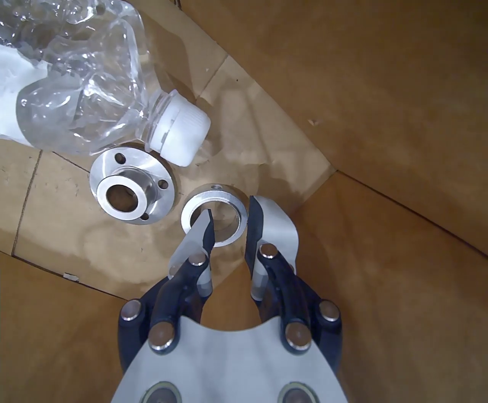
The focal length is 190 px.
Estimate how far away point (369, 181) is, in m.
0.110
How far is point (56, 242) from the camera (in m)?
0.142
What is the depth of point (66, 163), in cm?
11.6
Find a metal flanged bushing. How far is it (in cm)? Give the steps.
Position in the image: (131, 184)
Edge pixels: (101, 206), (163, 164)
Size in pixels = sqrt((163 - 101)^2 + (206 - 164)^2) = 75 px
True size ≈ 4.7 cm
Depth = focal length * true size / size in pixels = 190 * 4.7 / 75 = 11.9 cm
